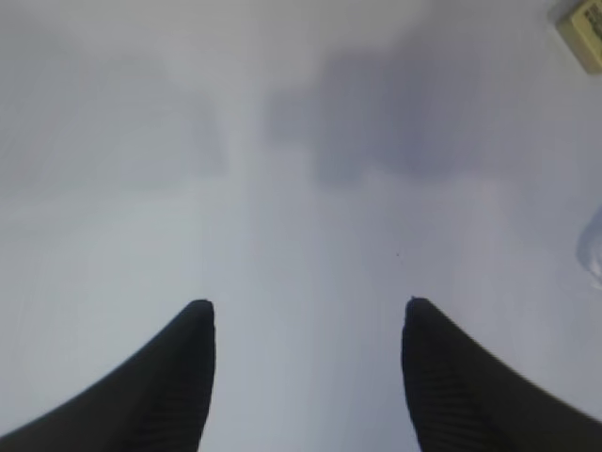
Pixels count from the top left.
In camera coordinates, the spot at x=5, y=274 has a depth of 21.7 cm.
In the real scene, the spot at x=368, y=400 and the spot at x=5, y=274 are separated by 18.7 cm, point to point.
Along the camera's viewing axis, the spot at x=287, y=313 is 23.1 cm out.
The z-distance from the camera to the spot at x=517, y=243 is 23.6 cm.
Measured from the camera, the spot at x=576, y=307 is 24.3 cm away.
